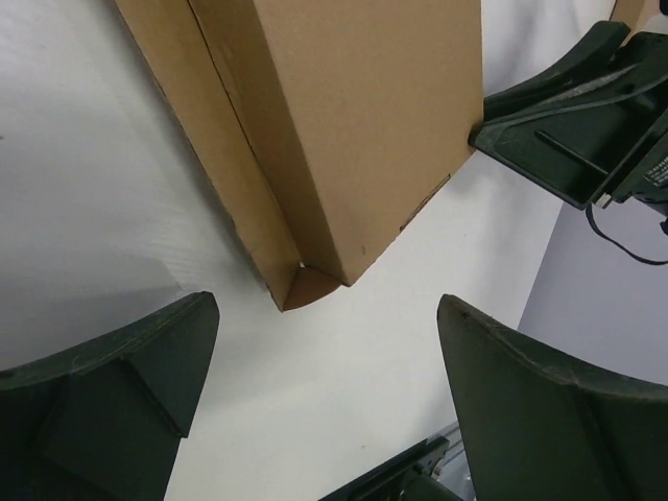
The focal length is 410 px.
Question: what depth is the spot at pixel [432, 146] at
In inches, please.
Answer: roughly 7.9 inches

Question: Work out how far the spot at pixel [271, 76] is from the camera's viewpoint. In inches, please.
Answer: roughly 4.8 inches

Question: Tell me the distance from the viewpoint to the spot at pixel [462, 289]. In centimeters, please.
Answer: roughly 37.6 centimeters

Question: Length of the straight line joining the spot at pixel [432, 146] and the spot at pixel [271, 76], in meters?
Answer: roughly 0.103 meters

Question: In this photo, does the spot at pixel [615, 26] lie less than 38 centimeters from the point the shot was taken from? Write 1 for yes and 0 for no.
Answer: 1

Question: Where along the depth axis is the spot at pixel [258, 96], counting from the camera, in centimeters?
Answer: roughly 12.9 centimeters

